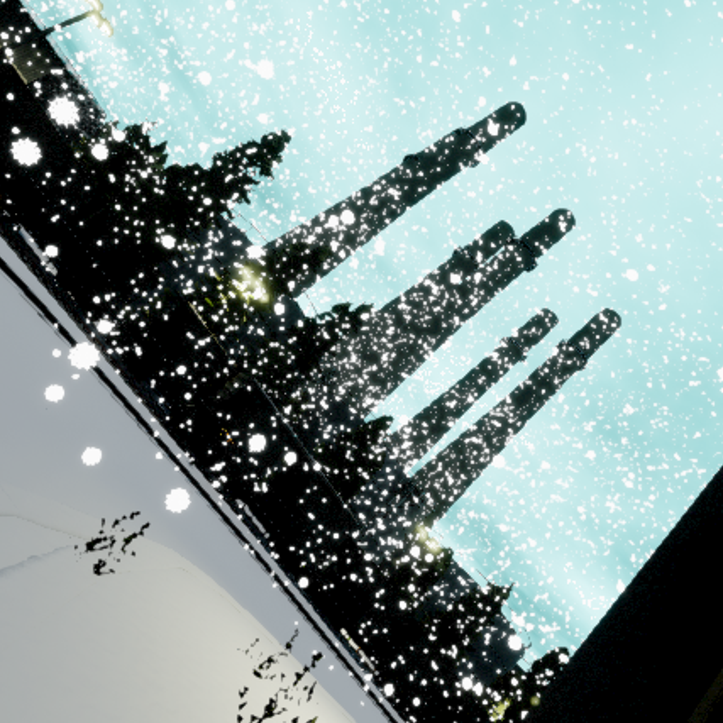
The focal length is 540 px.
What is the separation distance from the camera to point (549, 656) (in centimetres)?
6737

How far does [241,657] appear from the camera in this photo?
706cm

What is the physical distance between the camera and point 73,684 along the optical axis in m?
2.98

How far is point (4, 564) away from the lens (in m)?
3.18

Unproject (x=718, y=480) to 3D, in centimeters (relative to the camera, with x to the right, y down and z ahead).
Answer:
(255, 83, 386)

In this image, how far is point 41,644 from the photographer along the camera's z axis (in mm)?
2976

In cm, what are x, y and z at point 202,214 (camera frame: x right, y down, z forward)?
(-1217, -1140, 4121)

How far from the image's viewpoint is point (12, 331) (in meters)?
10.4

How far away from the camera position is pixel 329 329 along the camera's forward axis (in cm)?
4214

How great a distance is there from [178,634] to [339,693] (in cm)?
1301

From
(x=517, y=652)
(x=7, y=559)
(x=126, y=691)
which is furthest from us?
(x=517, y=652)

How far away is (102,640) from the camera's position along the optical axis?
368 centimetres

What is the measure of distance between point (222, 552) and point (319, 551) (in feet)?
54.1

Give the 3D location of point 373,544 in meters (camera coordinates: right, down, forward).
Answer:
(1.19, 17.32, 52.91)

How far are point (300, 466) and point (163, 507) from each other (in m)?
22.3

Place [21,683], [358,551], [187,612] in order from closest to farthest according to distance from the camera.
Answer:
[21,683]
[187,612]
[358,551]

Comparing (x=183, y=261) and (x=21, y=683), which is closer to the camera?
(x=21, y=683)

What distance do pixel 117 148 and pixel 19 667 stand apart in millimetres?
36917

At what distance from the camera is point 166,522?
36.0ft

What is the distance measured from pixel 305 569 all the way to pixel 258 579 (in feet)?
46.1

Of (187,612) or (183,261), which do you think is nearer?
(187,612)

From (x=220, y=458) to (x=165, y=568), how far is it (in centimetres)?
2298

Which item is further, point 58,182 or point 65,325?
point 58,182
